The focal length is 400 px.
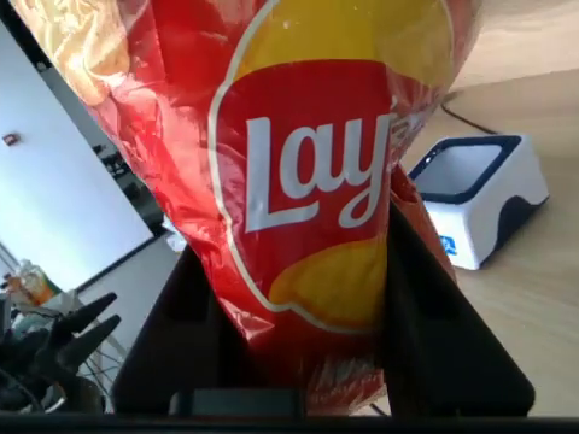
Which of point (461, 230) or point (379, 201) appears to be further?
point (461, 230)

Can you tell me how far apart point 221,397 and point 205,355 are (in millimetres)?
13

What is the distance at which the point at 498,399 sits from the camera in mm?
64

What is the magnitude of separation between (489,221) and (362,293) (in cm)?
24.7

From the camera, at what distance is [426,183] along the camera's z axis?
33.0 cm

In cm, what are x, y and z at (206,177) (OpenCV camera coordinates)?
(-1.4, -0.7, 6.7)

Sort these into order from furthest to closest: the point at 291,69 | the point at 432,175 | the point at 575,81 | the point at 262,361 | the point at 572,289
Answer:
the point at 575,81 > the point at 432,175 > the point at 572,289 > the point at 262,361 > the point at 291,69

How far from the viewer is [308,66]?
0.061 m

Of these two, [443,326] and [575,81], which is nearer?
[443,326]

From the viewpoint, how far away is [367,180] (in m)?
0.073

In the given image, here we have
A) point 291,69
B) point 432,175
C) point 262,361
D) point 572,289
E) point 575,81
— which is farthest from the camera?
point 575,81

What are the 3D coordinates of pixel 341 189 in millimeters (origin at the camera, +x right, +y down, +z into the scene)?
(9, -5, 72)

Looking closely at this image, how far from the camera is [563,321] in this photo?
240 millimetres

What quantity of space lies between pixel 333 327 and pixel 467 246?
236mm

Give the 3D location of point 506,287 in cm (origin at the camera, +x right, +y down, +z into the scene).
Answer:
(15.1, 5.0, 28.0)

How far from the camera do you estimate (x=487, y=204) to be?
286 mm

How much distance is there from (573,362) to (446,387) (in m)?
0.206

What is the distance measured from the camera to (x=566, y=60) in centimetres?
52.3

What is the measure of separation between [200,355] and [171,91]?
0.047 metres

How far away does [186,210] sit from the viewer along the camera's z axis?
0.072 meters

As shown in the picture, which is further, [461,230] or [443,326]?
[461,230]

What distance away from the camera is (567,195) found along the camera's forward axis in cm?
32.8
